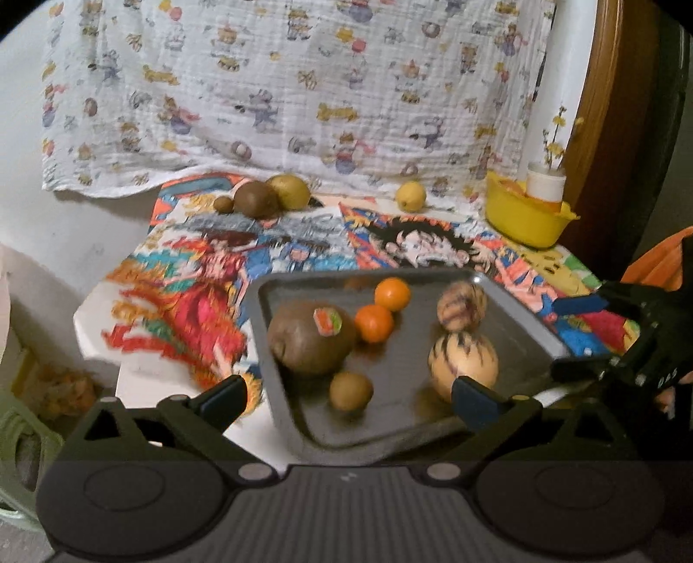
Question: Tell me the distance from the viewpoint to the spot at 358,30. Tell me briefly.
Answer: Around 0.388 metres.

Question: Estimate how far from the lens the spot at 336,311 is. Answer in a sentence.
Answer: It's 0.229 metres away.

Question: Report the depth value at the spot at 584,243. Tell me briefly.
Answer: Looks like 0.619 metres.

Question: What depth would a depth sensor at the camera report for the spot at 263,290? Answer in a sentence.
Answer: It's 0.294 metres away.

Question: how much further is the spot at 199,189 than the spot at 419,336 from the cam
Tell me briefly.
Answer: 0.147 metres more distance.

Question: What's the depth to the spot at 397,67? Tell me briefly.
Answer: About 0.442 metres from the camera.

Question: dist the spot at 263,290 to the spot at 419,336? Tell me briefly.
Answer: Around 0.153 metres.

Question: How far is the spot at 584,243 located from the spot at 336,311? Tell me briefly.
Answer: Roughly 0.717 metres in a straight line.

